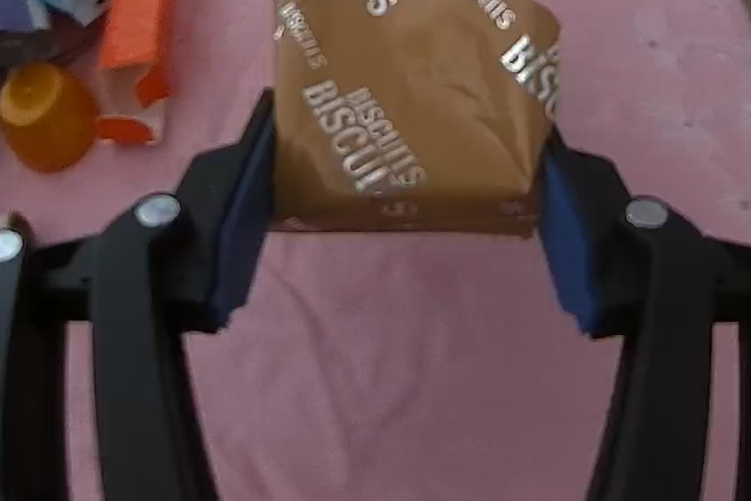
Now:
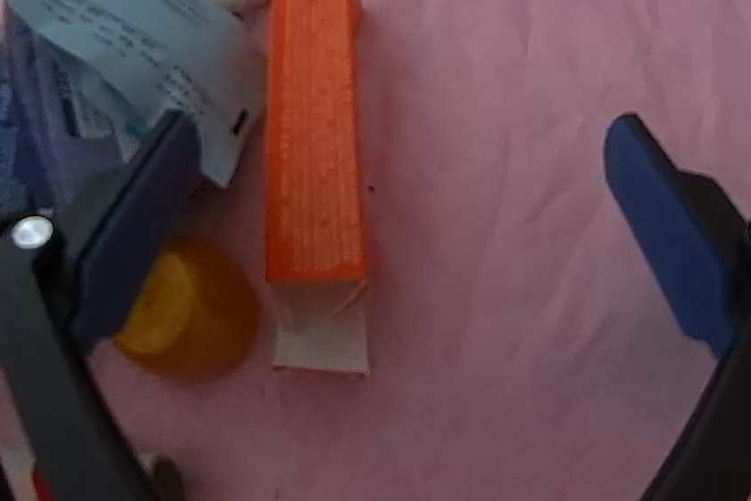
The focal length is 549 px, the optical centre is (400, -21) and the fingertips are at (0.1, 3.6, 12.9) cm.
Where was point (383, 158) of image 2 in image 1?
[190, 25]
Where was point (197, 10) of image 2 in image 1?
out of view
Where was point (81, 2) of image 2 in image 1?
out of view
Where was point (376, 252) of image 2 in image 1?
[177, 76]
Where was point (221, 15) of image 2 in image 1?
out of view
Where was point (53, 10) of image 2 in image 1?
out of view
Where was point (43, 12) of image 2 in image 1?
out of view
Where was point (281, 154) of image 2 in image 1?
[118, 5]
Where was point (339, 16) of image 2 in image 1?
out of view
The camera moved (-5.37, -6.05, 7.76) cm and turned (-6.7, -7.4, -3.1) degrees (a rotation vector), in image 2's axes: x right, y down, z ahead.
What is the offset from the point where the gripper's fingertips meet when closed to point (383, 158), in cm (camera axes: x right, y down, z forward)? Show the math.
Match in image 1: (190, 25)
Lens distortion: small
Corrected for the turn = (190, 25) rotated by (6.7, 7.4, 3.1) degrees = (268, -49)
Parallax in y = -49 - 158 = -207 px
Pixels from centre = -49 - (-21) = -28 px
Depth = (focal length * move down - pixels from centre * move ahead) / parallax = (549 * (-6.05) - (-28) * 7.76) / (-207) = (-3321.45 - (-217.28)) / (-207) = -3104.17 / (-207) = 15.0 cm
Right of the camera ~ -0.5 cm
Down from the camera ~ 5.1 cm
Offset = (right, down, depth) - fingertips = (-0.5, 5.1, 15.0) - (0.1, 3.6, 12.9) = (-0.6, 1.5, 2.1) cm
Between the fingers? no
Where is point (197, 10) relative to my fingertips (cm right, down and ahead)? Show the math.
Match in image 1: out of view, so can't triangulate
Depth by eye ~ 14.9 cm
Right of the camera ~ -5.8 cm
Down from the camera ~ 0.9 cm
Offset = (right, down, depth) - fingertips = (-5.8, 0.9, 14.9) - (0.1, 3.6, 12.9) = (-5.9, -2.7, 2.0) cm
Between the fingers? no
